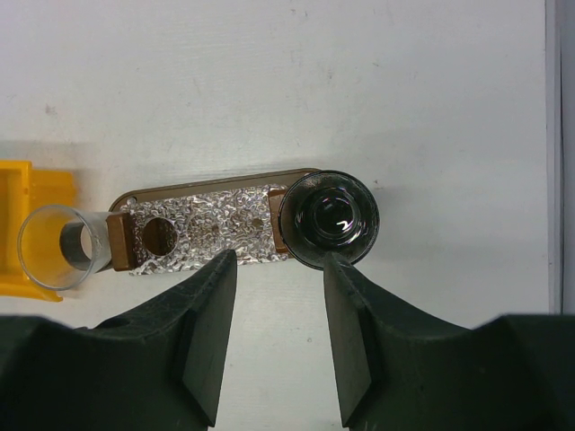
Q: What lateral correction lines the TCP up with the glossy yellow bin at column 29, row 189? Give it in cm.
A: Left 29.0 cm
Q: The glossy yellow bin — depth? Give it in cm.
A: 39.9 cm
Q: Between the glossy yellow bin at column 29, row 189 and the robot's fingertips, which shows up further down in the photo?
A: The robot's fingertips
